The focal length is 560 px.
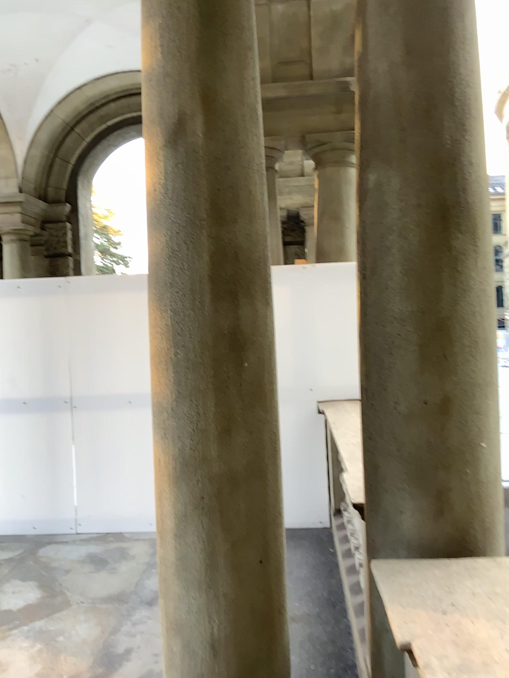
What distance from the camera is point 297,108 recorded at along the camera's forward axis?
4.56m

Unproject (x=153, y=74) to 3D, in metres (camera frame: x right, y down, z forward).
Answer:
(-0.30, -0.77, 1.68)

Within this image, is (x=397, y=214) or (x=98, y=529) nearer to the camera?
(x=397, y=214)

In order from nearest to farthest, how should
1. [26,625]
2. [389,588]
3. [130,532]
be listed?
[389,588], [26,625], [130,532]

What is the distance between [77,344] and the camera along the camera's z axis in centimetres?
460

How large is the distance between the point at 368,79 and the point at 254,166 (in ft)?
1.37

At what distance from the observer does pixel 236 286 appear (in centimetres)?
165

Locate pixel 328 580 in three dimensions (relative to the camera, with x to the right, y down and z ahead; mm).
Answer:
(473, 1562, 3533)

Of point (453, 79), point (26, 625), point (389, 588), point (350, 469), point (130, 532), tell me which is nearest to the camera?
point (389, 588)

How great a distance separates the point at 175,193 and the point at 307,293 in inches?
114

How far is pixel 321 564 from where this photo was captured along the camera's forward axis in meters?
3.78

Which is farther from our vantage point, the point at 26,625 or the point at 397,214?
the point at 26,625

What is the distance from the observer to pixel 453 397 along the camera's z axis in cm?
158

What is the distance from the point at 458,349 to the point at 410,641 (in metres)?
0.76

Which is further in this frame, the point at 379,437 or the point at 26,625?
the point at 26,625

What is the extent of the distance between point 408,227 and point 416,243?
0.05 meters

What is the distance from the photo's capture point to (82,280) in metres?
4.63

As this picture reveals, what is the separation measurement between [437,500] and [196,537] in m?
0.70

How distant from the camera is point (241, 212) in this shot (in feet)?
5.48

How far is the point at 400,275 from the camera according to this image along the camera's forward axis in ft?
5.30

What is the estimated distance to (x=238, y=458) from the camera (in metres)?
1.64

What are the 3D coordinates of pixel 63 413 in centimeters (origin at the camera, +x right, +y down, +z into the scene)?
(-156, 67, 462)

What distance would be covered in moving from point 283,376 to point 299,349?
0.25 meters
